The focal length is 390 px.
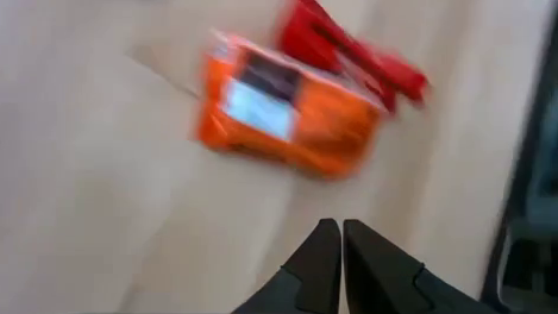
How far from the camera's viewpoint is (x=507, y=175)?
0.795ft

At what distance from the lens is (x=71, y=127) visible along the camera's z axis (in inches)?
5.84

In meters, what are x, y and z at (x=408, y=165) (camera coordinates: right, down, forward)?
(0.072, 0.005, 0.210)

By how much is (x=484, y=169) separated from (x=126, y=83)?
0.685ft

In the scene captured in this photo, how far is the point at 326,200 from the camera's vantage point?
188mm

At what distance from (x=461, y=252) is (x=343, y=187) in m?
0.091

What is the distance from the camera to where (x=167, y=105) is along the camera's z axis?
0.162 m

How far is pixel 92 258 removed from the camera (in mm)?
146

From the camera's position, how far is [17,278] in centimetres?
13.7

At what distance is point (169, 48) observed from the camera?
165mm

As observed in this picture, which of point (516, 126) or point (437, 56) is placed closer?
point (437, 56)

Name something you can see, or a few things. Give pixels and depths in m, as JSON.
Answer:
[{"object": "red candy", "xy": [353, 52], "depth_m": 0.178}, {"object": "orange candy", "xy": [286, 117], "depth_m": 0.163}]

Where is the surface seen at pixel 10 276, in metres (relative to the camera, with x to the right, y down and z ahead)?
(-0.092, 0.041, 0.137)

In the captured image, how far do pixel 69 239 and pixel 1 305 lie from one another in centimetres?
2.8

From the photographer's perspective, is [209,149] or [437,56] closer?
[209,149]

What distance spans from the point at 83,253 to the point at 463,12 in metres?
0.248

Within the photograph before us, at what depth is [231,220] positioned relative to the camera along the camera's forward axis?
16.8 cm

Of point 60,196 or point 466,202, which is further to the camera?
point 466,202
